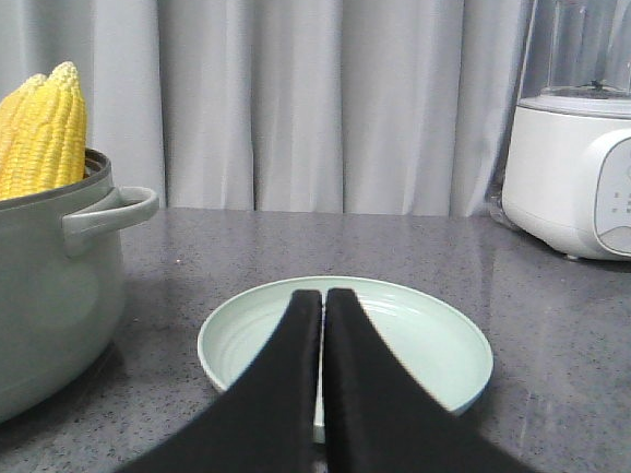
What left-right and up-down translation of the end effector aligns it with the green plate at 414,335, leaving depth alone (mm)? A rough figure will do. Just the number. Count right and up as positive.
(70, -181)

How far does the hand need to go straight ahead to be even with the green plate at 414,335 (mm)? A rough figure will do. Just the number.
248

